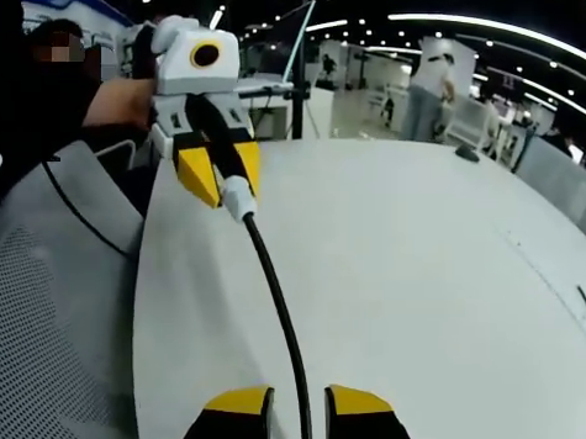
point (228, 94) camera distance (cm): 24
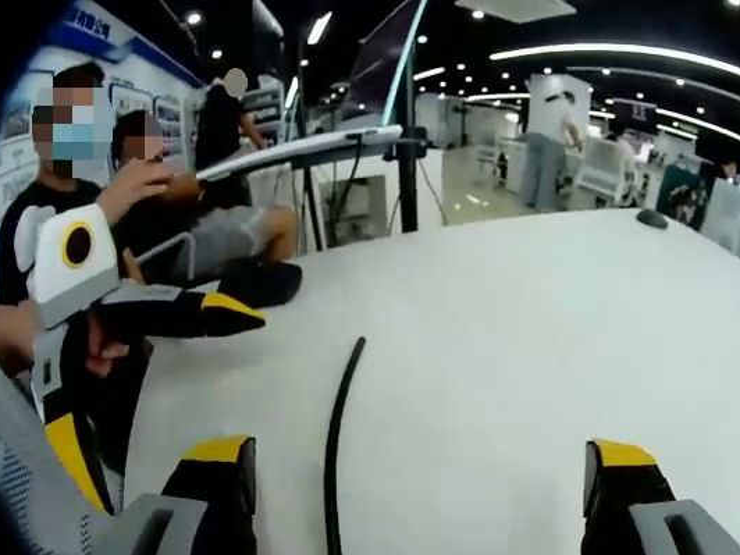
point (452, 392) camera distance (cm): 17
